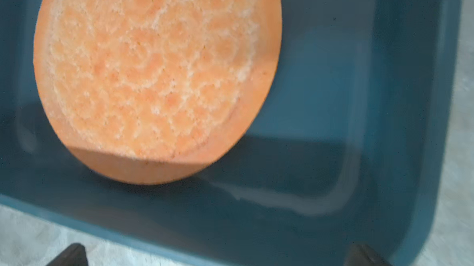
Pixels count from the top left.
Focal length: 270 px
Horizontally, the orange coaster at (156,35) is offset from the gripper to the left.
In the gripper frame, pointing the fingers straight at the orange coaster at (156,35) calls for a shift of 5.0 centimetres to the left and 3.4 centimetres up.
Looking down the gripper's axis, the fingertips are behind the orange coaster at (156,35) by 14.4 centimetres.
